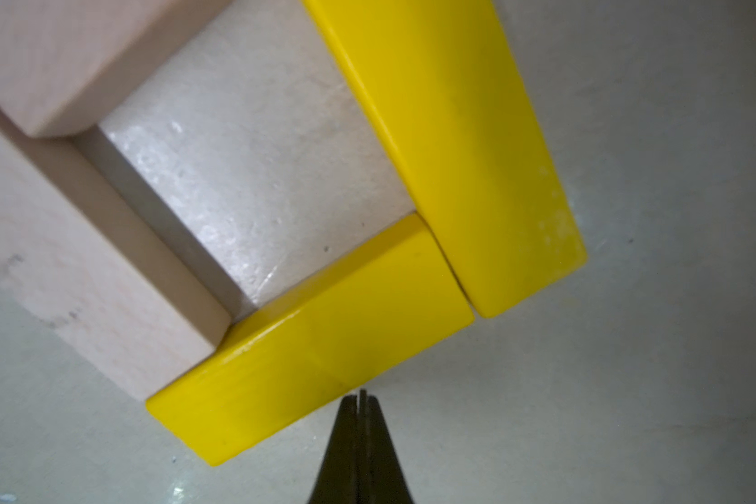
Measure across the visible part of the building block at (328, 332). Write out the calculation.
Actual size: about 8.9 cm
Opposite edges: (164, 425), (445, 266)
Size in the image = sqrt((445 - 164)^2 + (425 - 266)^2) = 323 px
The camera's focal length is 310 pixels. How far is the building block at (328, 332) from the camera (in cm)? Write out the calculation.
Distance from the camera = focal length * actual size / size in the image = 310 * 8.9 / 323 = 8.5 cm
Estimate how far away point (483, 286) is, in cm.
7.6
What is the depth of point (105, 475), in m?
0.113
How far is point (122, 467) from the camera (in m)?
0.112
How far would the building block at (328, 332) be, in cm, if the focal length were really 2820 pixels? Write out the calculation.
Distance from the camera = focal length * actual size / size in the image = 2820 * 8.9 / 323 = 77.7 cm
